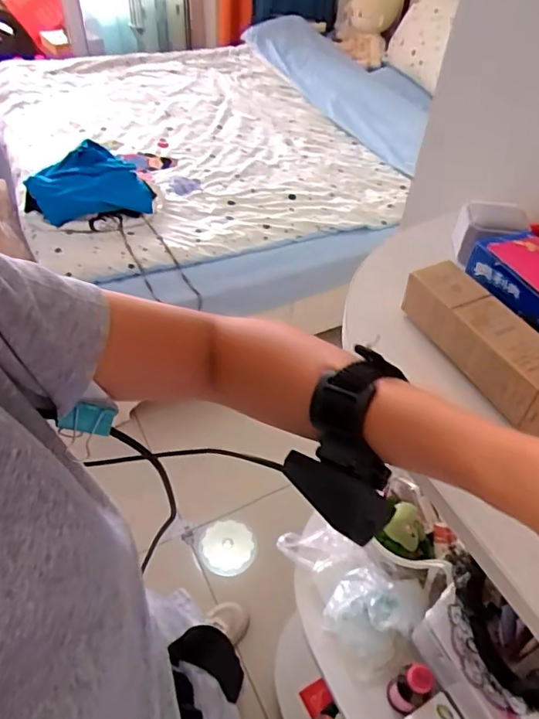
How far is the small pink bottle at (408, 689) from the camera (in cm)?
65.7
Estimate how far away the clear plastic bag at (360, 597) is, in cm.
76.0
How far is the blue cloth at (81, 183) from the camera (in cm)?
159.8
